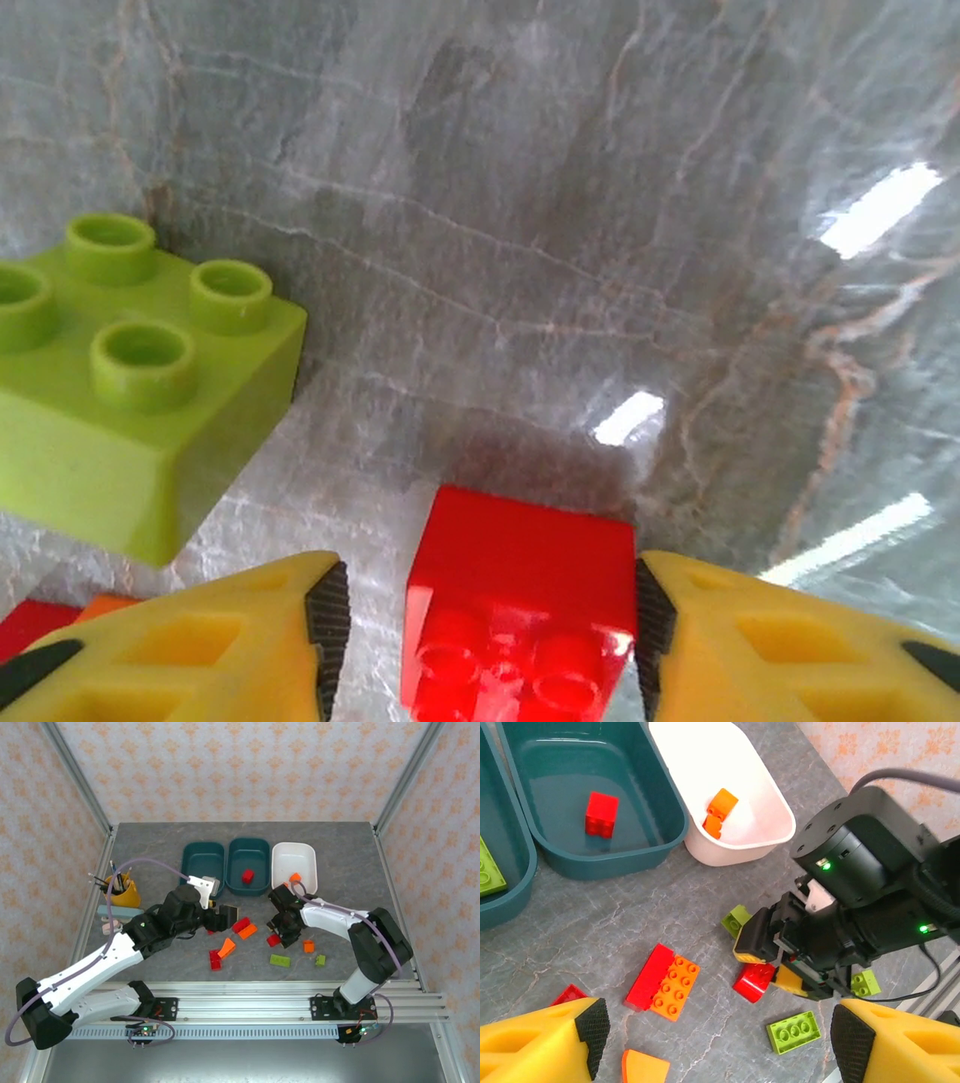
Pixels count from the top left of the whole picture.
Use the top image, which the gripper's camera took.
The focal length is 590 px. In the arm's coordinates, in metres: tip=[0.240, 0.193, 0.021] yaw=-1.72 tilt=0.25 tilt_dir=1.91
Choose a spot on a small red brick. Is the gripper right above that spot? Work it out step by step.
Small red brick: pixel (525, 587)
Spot straight below the gripper: (488, 577)
Gap right in the image ≈ 0.007 m
Gap up in the image ≈ 0.012 m
Image right, in the arm's axes = (cos(yaw), sin(yaw)) = (cos(-1.72), sin(-1.72)) = (-0.149, -0.989)
Image up, in the arm's axes = (-sin(yaw), cos(yaw)) = (0.989, -0.149)
Move = gap right · image right + gap up · image up = 0.007 · (-0.149, -0.989) + 0.012 · (0.989, -0.149) = (0.011, -0.009) m
Target = tip + move = (0.240, 0.193) + (0.011, -0.009) = (0.251, 0.184) m
Length of the move = √(0.011² + (-0.009)²) = 0.014 m
Lined up (within 0.02 m)? 0.014 < 0.02, so yes
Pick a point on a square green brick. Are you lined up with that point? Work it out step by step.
Square green brick: pixel (135, 407)
Spot straight below the gripper: (488, 577)
Gap right in the image ≈ -0.030 m
Gap up in the image ≈ 0.045 m
Image right, in the arm's axes = (cos(yaw), sin(yaw)) = (cos(-1.72), sin(-1.72)) = (-0.149, -0.989)
Image up, in the arm's axes = (-sin(yaw), cos(yaw)) = (0.989, -0.149)
Move = gap right · image right + gap up · image up = -0.030 · (-0.149, -0.989) + 0.045 · (0.989, -0.149) = (0.049, 0.023) m
Target = tip + move = (0.240, 0.193) + (0.049, 0.023) = (0.289, 0.216) m
Length of the move = √(0.049² + 0.023²) = 0.054 m
Lined up (within 0.02 m)? 0.054 ≥ 0.02, so no
